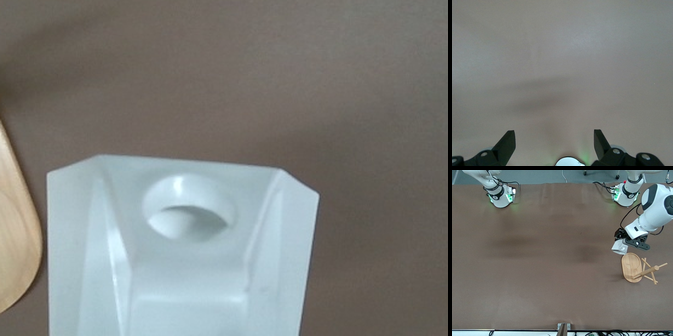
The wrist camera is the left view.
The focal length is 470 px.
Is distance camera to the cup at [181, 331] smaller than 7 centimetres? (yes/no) No.
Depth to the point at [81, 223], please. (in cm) 12.1 centimetres.
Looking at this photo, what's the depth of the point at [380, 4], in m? 0.436 metres.
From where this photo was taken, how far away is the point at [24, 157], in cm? 38.1 centimetres.
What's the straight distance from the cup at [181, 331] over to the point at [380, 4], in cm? 40.2 centimetres.
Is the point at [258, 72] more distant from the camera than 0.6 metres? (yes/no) No.
